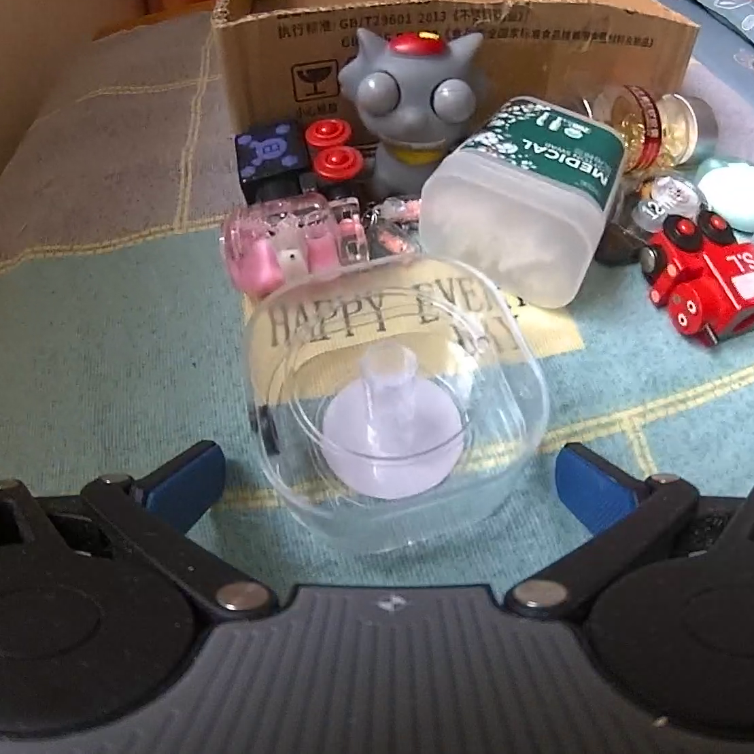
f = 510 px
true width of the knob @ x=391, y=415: 44 mm
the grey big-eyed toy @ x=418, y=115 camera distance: 177 mm
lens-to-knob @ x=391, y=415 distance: 160 mm
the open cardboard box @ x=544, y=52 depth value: 209 mm
